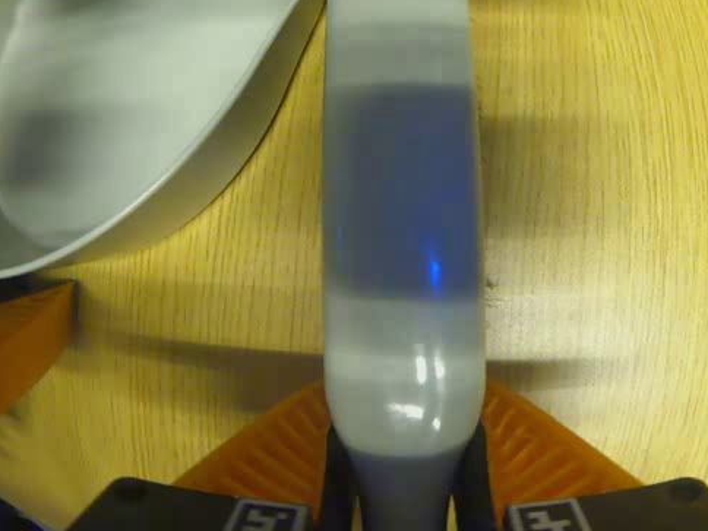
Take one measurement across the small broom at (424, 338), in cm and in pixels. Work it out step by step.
Real size ≈ 3.3 cm
Endpoints: (325, 340), (483, 337)
Apparent size = sqrt((483 - 325)^2 + (340 - 337)^2) = 158 px
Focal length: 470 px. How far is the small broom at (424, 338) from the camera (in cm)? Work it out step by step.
Distance from the camera = focal length * real size / apparent size = 470 * 3.3 / 158 = 9.8 cm
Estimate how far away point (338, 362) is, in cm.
9.3
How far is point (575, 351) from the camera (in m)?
0.142
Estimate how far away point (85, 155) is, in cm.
16.7
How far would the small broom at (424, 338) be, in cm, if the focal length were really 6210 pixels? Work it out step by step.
Distance from the camera = focal length * real size / apparent size = 6210 * 3.3 / 158 = 129.7 cm
